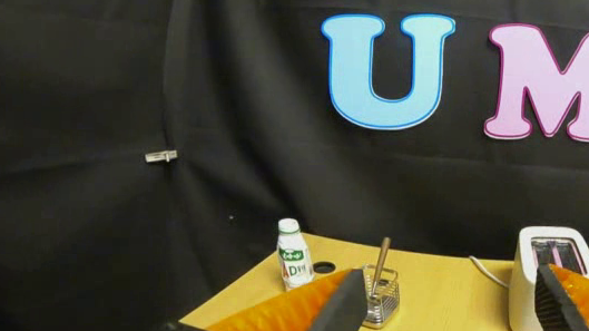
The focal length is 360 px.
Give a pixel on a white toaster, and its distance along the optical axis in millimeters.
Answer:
(551, 252), 482 millimeters

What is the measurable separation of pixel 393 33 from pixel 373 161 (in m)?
0.369

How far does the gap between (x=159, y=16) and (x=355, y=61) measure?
63.7cm

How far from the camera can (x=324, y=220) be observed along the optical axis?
0.991 metres

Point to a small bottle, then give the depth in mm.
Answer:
(293, 253), 656 mm

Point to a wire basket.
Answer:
[381, 299]

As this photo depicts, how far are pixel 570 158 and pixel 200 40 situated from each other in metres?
1.104

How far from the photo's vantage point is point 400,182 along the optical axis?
2.912ft

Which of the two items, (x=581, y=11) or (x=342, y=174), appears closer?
(x=581, y=11)

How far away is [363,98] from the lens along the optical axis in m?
0.866

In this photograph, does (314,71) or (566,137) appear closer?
(566,137)

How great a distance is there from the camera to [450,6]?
0.700 metres

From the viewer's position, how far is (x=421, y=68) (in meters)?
0.778

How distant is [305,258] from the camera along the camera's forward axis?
67.1cm

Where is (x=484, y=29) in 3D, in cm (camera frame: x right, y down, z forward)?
(42.5, -35.9, 67.9)

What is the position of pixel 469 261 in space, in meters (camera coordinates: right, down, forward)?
(0.389, 0.275, 0.752)

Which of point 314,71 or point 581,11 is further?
point 314,71

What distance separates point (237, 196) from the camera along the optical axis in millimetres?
1092

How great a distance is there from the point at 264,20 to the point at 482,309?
0.958 meters

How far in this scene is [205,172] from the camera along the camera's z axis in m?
1.090
